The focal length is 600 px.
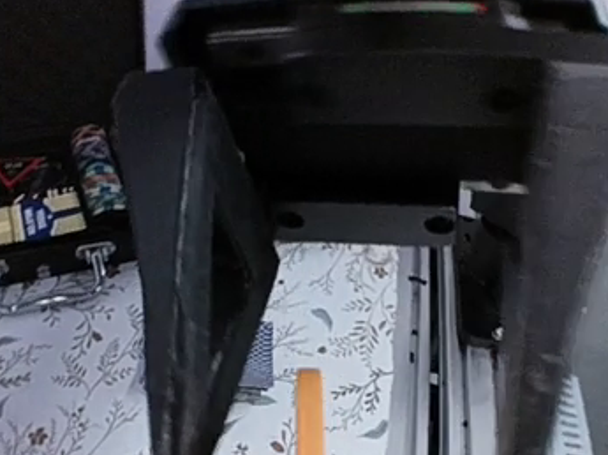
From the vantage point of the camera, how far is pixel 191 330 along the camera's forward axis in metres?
0.10

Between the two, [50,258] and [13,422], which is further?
[50,258]

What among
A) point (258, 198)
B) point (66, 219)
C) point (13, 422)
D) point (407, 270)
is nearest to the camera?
point (258, 198)

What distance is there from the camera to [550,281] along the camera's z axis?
9.2cm

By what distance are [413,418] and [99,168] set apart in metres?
0.37

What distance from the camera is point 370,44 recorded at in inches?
4.44

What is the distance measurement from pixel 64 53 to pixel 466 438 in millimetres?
558

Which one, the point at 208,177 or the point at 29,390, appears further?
the point at 29,390

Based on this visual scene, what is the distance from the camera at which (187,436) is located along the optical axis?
0.10 metres

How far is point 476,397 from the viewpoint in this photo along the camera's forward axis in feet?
1.52

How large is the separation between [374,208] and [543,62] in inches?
2.37

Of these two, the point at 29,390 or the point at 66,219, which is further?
the point at 66,219

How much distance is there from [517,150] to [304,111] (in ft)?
0.17

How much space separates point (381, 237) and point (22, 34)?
576 mm

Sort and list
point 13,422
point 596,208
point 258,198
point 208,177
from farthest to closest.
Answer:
point 13,422 > point 258,198 > point 208,177 > point 596,208

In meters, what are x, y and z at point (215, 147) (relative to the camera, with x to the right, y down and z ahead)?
(-0.018, -0.016, 0.121)

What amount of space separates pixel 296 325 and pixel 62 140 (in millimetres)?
341

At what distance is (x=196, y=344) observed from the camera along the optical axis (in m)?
0.11

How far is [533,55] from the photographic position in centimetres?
10.4

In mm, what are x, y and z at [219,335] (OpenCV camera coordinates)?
(-19, 24, 129)

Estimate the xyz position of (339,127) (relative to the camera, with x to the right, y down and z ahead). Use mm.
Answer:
(8, -24, 142)

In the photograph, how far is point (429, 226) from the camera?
154 mm

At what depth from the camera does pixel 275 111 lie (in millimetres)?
142
